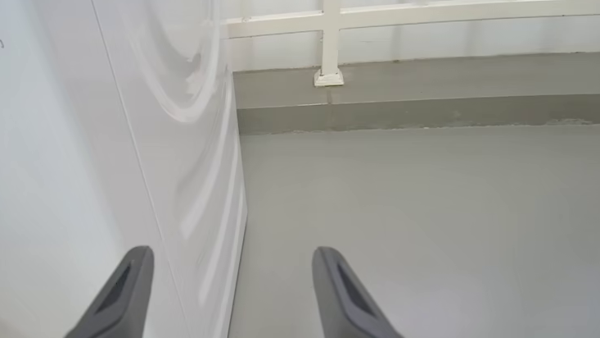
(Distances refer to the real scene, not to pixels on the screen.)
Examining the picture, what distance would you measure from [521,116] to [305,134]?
52.9cm

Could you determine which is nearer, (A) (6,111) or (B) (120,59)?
(A) (6,111)

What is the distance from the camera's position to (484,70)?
126.6cm

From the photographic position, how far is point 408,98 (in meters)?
1.128

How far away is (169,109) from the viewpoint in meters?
0.329

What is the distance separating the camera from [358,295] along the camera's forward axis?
0.298 feet

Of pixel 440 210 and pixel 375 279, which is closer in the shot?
pixel 375 279

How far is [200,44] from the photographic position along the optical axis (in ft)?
1.483

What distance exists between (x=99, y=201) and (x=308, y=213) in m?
0.651

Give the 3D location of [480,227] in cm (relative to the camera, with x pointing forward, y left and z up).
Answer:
(81.0, -32.9, -11.2)

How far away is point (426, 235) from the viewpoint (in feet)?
2.593

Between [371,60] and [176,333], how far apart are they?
1.210m

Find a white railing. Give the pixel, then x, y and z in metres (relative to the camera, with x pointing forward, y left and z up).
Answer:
[432,10], at (1.170, -0.329, 0.400)

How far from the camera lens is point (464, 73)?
1255mm

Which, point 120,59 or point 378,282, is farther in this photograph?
point 378,282

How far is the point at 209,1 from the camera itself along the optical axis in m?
0.501

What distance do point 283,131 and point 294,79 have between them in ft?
0.683

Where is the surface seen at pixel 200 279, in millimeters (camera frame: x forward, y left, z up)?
(419, 107, -120)
